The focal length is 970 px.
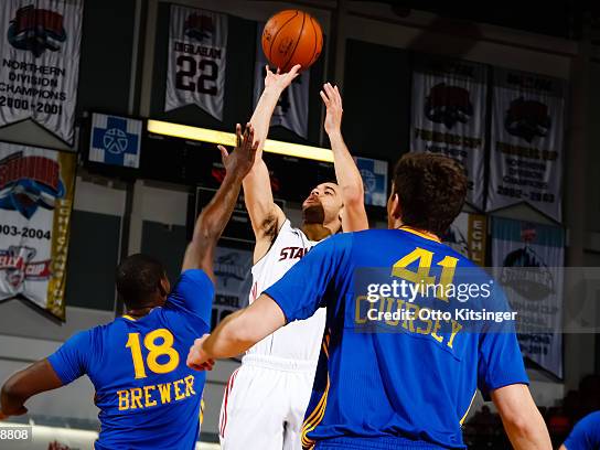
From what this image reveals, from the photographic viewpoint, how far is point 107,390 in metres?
4.39

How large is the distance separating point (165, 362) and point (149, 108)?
447 inches

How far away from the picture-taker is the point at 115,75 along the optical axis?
1536 centimetres

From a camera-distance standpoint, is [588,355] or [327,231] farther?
[588,355]

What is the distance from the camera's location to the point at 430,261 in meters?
3.14

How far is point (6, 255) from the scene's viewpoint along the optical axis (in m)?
14.0

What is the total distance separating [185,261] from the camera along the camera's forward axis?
4317 mm

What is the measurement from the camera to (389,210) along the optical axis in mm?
3293

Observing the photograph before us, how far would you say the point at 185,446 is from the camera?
4539mm

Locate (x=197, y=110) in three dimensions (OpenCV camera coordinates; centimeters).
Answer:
(-165, -184, 1565)

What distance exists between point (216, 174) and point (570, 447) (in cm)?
863

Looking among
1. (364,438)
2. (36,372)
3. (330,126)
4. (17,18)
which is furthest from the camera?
(17,18)

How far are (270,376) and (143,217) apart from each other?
32.4 feet

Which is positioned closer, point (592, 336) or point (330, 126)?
point (330, 126)

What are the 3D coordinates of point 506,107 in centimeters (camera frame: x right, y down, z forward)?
(374, -212, 1757)

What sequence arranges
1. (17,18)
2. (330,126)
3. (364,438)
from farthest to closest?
(17,18) > (330,126) > (364,438)

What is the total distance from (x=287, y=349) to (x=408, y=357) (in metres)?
2.67

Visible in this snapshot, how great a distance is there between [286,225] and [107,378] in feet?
6.11

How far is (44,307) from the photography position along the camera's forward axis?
1421cm

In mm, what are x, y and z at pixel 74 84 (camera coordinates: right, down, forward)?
(-3480, -2170, 14961)

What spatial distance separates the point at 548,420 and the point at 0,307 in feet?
27.8

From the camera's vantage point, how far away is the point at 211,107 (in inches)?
618

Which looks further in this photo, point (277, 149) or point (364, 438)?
point (277, 149)
